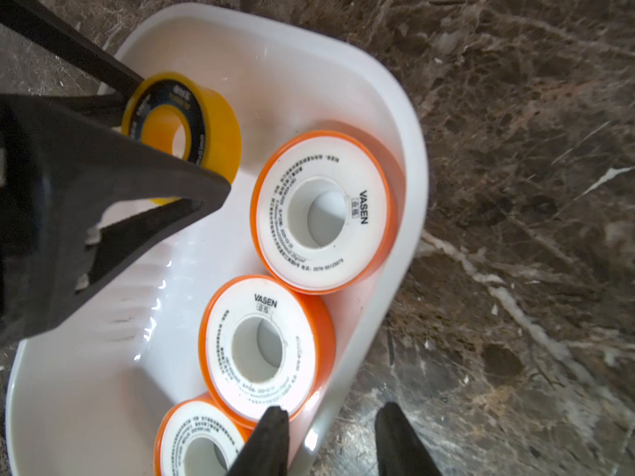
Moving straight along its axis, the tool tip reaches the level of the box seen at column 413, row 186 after 0.017 meters.
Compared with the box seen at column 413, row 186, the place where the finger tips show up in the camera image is lower.
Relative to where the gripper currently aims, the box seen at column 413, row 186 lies 0.022 meters to the right and 0.068 meters up.
